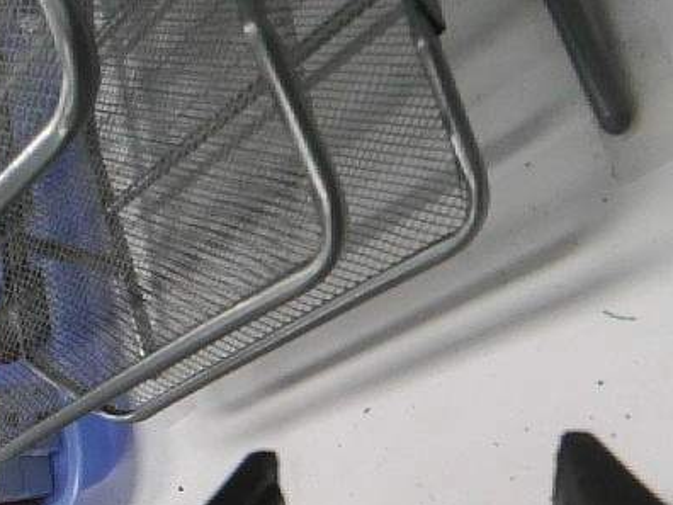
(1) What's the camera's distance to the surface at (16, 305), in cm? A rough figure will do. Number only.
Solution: 40
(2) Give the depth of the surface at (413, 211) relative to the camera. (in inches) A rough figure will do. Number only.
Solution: 13
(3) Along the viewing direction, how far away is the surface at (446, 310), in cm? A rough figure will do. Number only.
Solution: 31
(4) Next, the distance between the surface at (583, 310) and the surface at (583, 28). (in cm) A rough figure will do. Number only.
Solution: 9
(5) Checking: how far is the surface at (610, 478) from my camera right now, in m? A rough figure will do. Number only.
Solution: 0.09
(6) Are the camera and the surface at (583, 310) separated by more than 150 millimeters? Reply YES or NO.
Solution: YES
